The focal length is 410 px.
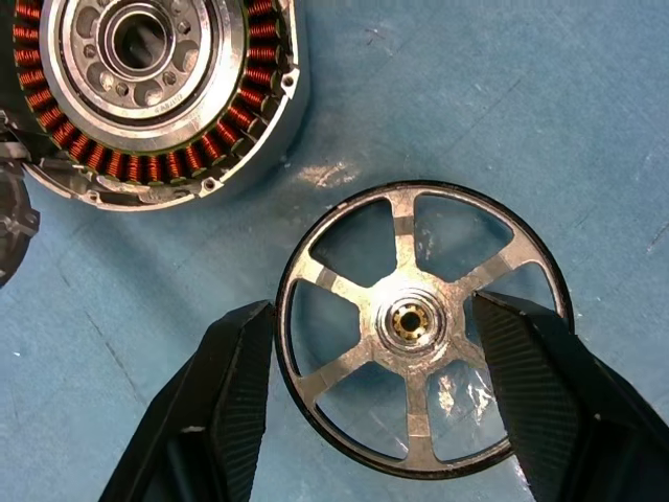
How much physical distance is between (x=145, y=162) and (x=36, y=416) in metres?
0.112

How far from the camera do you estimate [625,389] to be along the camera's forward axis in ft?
0.219

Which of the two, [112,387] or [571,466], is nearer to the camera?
[571,466]

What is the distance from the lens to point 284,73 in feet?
0.351

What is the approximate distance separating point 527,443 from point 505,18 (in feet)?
0.384

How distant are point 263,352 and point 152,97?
0.076 meters

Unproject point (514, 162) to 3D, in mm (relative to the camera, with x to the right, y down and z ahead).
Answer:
(57, -29, 129)

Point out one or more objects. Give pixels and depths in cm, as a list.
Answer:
- spoked rotor [418,324]: 11.1 cm

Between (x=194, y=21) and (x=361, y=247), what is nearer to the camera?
(x=194, y=21)

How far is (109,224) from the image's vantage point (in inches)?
5.63

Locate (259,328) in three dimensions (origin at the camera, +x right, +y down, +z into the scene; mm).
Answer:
(-17, 17, 96)

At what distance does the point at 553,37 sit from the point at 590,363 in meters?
0.101

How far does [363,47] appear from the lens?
0.417ft

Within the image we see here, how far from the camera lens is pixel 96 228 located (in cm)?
14.4

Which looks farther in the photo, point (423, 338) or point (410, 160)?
point (410, 160)

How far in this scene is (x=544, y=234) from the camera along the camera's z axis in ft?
0.433

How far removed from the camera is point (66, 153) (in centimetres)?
11.8

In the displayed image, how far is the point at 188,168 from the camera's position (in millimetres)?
116
